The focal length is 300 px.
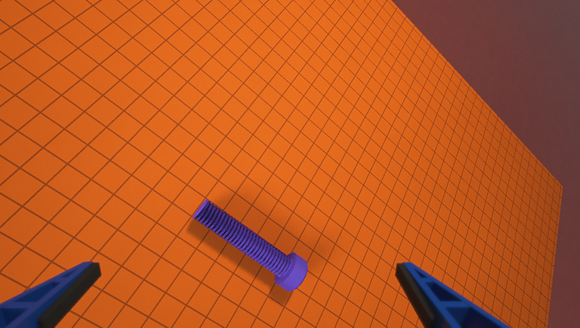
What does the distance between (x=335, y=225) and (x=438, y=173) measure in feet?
0.613

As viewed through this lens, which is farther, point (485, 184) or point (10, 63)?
point (485, 184)

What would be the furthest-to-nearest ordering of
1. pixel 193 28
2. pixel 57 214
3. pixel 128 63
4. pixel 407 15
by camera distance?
1. pixel 407 15
2. pixel 193 28
3. pixel 128 63
4. pixel 57 214

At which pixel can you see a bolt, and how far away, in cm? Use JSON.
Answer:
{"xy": [254, 246], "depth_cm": 25.1}

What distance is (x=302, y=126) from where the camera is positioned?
1.075 feet

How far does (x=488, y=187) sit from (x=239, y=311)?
0.408 m

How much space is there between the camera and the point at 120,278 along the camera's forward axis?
0.224 metres

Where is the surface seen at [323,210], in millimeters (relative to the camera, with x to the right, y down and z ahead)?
(35, 49, 316)

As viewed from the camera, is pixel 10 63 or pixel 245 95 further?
pixel 245 95

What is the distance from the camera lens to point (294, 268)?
0.835ft

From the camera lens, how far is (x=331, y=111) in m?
0.350

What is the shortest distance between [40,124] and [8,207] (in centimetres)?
6.2

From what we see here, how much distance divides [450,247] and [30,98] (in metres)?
0.464

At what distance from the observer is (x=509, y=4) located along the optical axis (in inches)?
80.65

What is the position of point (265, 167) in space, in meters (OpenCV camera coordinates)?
(-0.025, 0.004, 0.297)

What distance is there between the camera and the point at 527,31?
208.6 centimetres

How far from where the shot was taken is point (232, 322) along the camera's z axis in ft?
0.828

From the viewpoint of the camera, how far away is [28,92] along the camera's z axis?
225 millimetres
